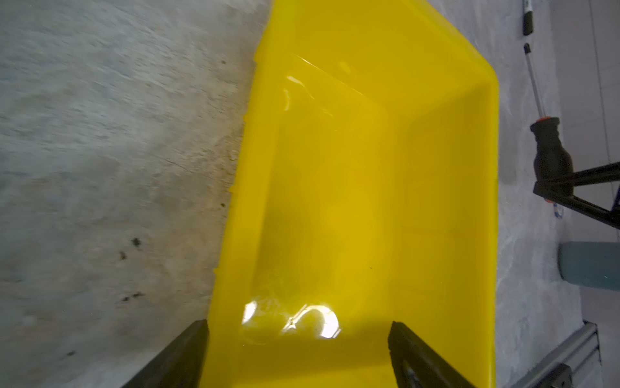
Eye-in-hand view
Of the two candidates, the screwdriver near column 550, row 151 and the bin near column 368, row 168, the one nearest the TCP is the bin.
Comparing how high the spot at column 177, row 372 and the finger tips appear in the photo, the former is lower.
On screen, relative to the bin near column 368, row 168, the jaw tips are lower.
